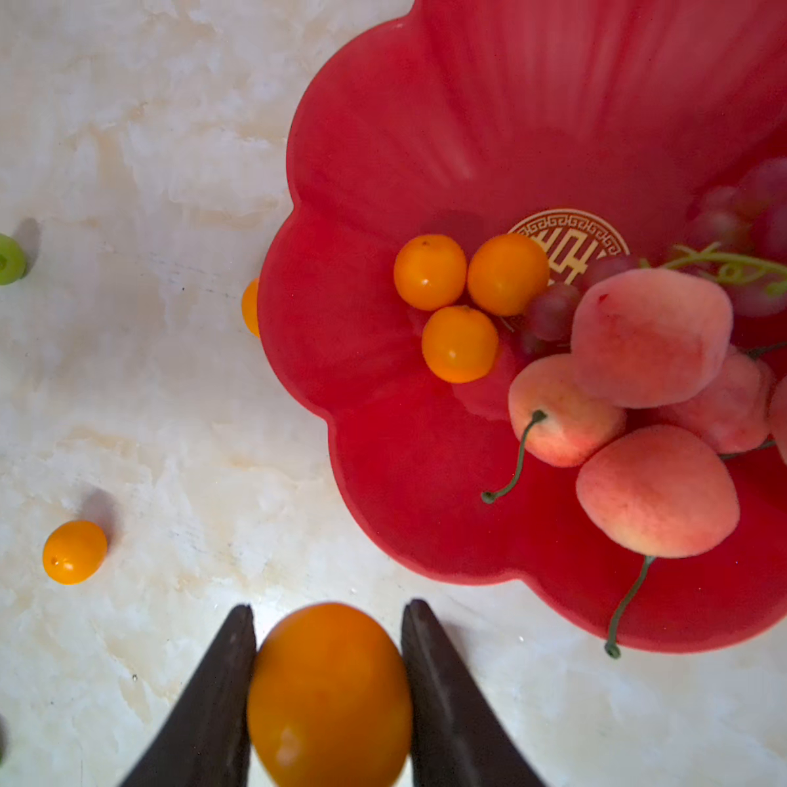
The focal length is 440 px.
If the orange ball at column 511, row 260 and the orange fruit at column 331, row 700 swapped places, would the orange ball at column 511, row 260 look bigger to the camera afterward?
[A] no [B] yes

B

Which way does the orange ball at column 511, row 260 slide in the picture if it's pulled toward the orange fruit at column 331, row 700, right or left?
[A] right [B] left

B

Leaving out the nearer of the orange ball at column 511, row 260 and the orange fruit at column 331, row 700 to the camera, is the orange fruit at column 331, row 700 the one left?
[A] no [B] yes

A

With y pointing up, when moving the mouse from the orange fruit at column 331, row 700 to the orange ball at column 511, row 260, is the vertical offset negative or positive?
[A] positive [B] negative

A

Looking from the camera, should the label 'the orange fruit at column 331, row 700 is on the left of the orange ball at column 511, row 260' be rejected?
[A] yes [B] no

B

Sliding a ruler held flat across the picture from its top edge downward, which of the orange ball at column 511, row 260 or the orange fruit at column 331, row 700 does the ruler reach first?
[A] the orange fruit [B] the orange ball

B

